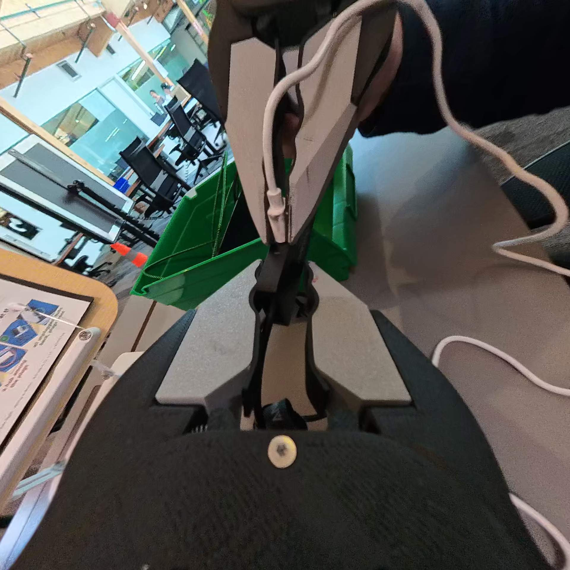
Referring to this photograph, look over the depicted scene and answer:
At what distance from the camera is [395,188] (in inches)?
11.20

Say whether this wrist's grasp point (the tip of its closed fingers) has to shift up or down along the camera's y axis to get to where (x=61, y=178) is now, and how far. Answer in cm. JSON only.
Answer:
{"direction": "up", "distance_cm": 31.2}

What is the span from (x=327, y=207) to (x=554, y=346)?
26.5cm

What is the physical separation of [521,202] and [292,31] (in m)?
0.29

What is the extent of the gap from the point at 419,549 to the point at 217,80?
0.18 metres

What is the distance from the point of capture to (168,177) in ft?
9.78

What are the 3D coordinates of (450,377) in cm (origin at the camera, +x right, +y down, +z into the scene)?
(11.3, 6.3, 16.3)

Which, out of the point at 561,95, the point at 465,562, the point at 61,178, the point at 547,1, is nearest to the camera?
the point at 465,562

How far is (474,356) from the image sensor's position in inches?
6.33

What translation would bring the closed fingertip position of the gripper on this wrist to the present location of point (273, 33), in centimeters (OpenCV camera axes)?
(-0.6, -11.2, -3.2)

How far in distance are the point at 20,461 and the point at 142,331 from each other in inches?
10.44

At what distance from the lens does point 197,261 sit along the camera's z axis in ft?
1.40

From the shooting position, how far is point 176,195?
9.814 ft

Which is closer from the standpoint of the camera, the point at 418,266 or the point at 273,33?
the point at 273,33

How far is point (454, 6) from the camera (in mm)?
169

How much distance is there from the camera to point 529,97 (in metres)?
0.21

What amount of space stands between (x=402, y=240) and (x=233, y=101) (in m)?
0.20

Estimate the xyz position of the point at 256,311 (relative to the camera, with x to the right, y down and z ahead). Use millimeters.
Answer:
(-12, 11, 100)

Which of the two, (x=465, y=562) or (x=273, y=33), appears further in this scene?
(x=273, y=33)

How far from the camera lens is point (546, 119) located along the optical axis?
105.4cm

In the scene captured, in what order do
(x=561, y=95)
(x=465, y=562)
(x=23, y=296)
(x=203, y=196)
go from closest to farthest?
1. (x=465, y=562)
2. (x=561, y=95)
3. (x=23, y=296)
4. (x=203, y=196)

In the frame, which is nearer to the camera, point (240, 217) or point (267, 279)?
point (267, 279)

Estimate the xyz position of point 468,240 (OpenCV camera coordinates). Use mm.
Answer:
(156, -38, 203)

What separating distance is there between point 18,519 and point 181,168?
4.99 metres

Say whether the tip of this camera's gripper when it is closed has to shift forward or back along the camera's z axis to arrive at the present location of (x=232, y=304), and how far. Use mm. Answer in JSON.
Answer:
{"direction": "back", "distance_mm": 56}

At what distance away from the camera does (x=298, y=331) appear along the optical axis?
258mm

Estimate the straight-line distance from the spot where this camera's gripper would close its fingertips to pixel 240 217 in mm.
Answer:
205
